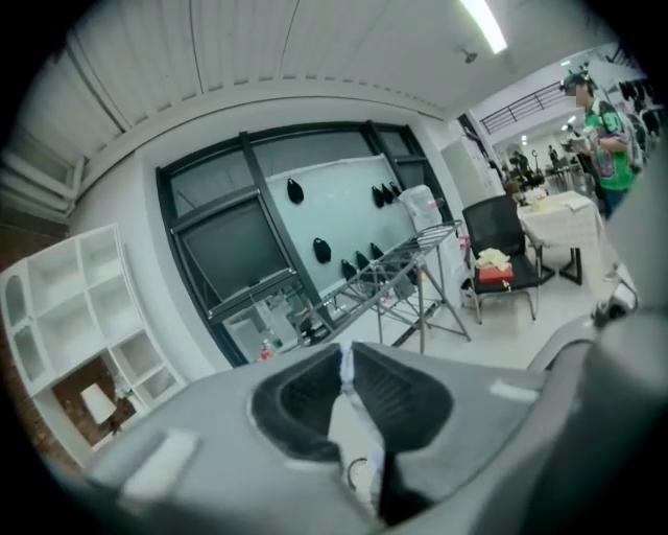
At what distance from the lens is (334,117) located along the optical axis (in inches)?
60.04

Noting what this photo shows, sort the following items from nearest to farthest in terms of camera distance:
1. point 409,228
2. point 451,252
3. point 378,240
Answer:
point 451,252
point 378,240
point 409,228

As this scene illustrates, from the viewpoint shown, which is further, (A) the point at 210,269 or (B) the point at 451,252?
(B) the point at 451,252

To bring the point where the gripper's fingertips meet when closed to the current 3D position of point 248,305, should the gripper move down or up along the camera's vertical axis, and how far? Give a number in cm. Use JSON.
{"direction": "down", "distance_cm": 28.9}

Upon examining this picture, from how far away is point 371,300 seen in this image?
649 millimetres

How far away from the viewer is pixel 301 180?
1.468 m

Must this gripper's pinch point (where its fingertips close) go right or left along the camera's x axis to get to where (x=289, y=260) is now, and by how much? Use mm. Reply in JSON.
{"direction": "left", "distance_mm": 440}

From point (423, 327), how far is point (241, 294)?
1.302 metres

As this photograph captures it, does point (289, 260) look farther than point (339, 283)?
No

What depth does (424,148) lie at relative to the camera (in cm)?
215.8

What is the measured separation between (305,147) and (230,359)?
2.253m

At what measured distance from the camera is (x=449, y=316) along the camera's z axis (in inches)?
54.96

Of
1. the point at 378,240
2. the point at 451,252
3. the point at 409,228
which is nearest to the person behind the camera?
the point at 451,252

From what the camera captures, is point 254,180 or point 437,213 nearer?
point 254,180

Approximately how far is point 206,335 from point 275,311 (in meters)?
0.642

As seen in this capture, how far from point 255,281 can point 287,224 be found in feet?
2.012

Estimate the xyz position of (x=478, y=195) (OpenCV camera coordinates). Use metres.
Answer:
(2.046, -1.005, 1.797)

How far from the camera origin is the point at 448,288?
1.423m

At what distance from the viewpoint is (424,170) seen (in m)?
2.278

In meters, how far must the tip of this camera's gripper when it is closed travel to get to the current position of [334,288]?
1.437

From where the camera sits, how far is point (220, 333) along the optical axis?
1.095m

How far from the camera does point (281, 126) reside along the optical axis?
1.336 m

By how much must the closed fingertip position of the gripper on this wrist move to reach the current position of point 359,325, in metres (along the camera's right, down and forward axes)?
(0.168, 0.531, 1.309)

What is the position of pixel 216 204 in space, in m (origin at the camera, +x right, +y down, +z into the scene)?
(-1.033, -0.492, 1.069)

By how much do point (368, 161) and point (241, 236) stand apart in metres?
1.741

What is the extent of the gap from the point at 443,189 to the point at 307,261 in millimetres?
2505

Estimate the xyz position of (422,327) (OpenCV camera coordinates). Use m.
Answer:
(0.442, 0.349, 0.769)
